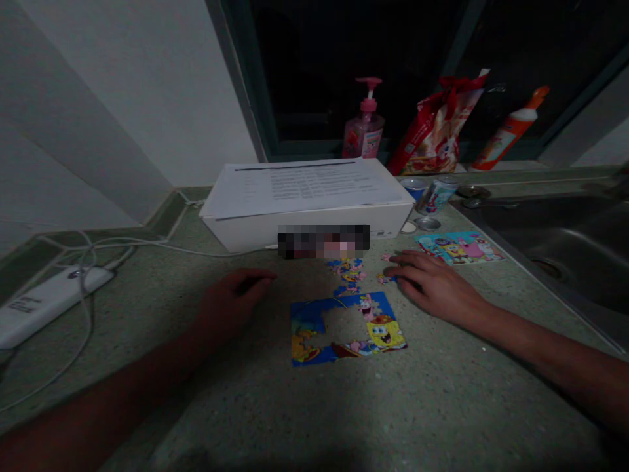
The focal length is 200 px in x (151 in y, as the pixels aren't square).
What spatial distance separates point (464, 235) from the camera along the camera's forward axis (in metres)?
0.42

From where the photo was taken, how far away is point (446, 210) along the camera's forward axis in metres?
0.48

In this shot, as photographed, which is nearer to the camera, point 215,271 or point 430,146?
point 215,271

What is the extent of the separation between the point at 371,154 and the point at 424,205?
0.22m

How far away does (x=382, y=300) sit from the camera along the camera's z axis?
1.040ft

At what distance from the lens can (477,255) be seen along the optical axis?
0.37 meters

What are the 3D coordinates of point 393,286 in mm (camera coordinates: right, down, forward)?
(135, 113, 335)

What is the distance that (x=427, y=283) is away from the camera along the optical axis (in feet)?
0.90

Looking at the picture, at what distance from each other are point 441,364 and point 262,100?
0.73 meters

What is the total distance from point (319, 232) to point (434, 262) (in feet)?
0.65

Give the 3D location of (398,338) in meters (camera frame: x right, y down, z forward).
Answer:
(0.117, 0.187, 0.271)

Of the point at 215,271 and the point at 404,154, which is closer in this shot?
the point at 215,271

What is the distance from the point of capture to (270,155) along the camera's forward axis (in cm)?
57.3

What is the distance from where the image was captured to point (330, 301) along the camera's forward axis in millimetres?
321

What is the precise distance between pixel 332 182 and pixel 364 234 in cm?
14.2

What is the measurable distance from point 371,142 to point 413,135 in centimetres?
10.7

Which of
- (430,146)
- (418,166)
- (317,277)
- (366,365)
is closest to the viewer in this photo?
(366,365)

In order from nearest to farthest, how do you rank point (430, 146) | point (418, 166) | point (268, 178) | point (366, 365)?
point (366, 365)
point (268, 178)
point (430, 146)
point (418, 166)

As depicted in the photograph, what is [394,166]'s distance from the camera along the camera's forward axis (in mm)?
576

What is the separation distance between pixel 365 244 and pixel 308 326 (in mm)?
195

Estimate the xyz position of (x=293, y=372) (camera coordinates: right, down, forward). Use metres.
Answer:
(-0.024, 0.222, 0.255)

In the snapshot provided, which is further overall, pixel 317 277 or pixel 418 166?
pixel 418 166

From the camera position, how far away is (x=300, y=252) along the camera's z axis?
1.190ft
